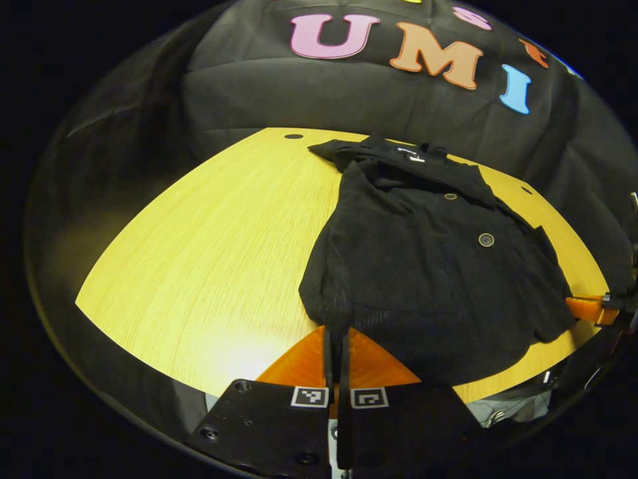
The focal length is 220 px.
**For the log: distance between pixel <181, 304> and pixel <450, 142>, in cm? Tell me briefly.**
roughly 85 cm

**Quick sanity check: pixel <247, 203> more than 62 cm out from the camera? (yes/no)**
no

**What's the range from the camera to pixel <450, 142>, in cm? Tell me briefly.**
Close to 57 cm.

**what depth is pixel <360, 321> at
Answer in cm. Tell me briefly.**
About 14 cm from the camera.

